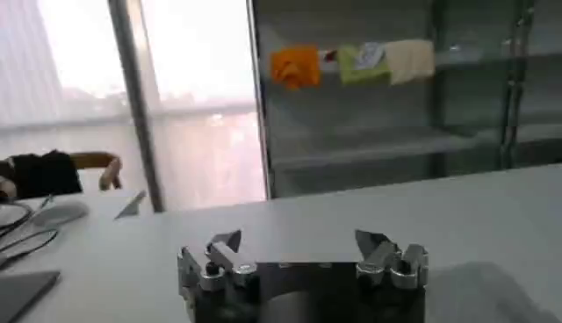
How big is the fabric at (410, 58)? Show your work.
True size: about 15.0 cm
Endpoints: (407, 40), (414, 79)
Size in pixels = sqrt((414 - 407)^2 + (79 - 40)^2) = 40 px
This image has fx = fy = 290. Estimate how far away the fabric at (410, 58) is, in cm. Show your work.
Distance = focal length * true size / size in pixels = 290 * 15.0 / 40 = 108.8 cm
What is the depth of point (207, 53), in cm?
158.8
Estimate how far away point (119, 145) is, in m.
1.713
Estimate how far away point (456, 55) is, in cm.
114.8
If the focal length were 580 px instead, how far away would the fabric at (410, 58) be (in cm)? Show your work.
Distance = focal length * true size / size in pixels = 580 * 15.0 / 40 = 217.5 cm
